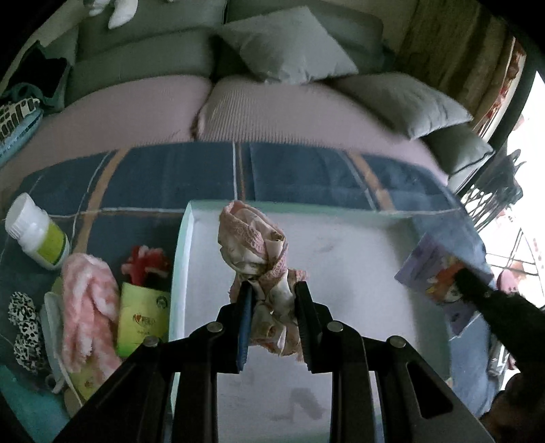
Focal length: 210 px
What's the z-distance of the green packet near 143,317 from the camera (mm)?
137 mm.

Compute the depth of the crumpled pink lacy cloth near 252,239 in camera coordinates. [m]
0.110 m.

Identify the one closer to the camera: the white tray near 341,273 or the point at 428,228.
The white tray near 341,273.

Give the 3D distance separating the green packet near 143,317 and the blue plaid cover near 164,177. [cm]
18.8 cm.

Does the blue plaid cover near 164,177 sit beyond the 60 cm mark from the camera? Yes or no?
No.

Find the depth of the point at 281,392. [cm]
14.5 cm.

